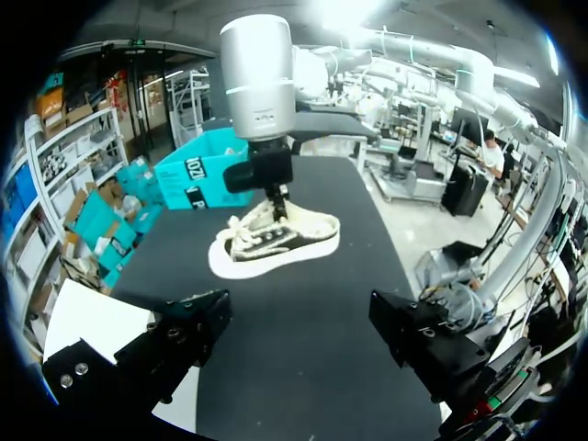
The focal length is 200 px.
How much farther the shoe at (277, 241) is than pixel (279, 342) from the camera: 3 in.
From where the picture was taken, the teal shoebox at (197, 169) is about 18 in away.
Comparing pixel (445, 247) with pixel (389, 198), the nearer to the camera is pixel (445, 247).
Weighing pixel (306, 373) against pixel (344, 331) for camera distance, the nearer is pixel (306, 373).
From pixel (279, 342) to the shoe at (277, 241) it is 7 in.
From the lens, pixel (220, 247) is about 14 in away.
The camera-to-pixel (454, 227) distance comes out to 61 in.
